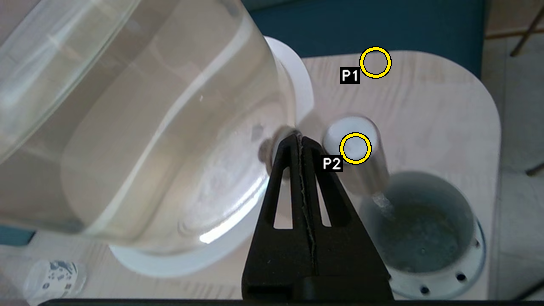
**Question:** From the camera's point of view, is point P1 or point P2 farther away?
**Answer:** point P1

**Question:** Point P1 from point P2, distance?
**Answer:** 40.9 centimeters

